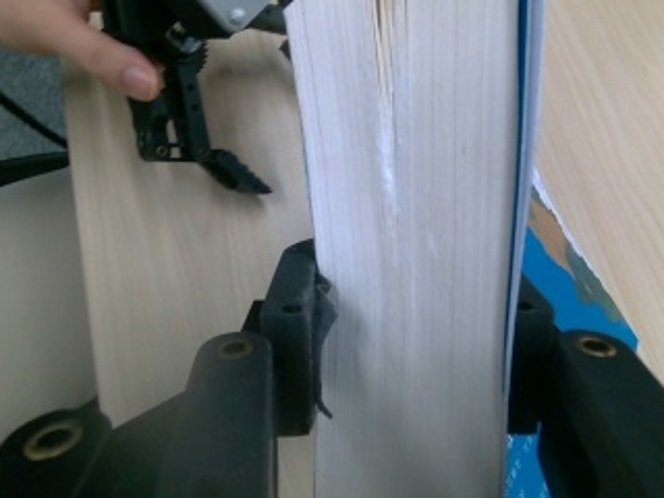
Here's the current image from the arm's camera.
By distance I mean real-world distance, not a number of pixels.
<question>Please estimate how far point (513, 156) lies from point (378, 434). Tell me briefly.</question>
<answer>Just about 5.7 centimetres.</answer>
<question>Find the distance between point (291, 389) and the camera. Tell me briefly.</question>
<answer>Roughly 7.8 centimetres.</answer>
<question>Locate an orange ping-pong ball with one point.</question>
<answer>I don't see any orange ping-pong ball in this image.</answer>
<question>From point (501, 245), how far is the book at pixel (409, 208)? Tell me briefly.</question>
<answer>~1.7 centimetres</answer>
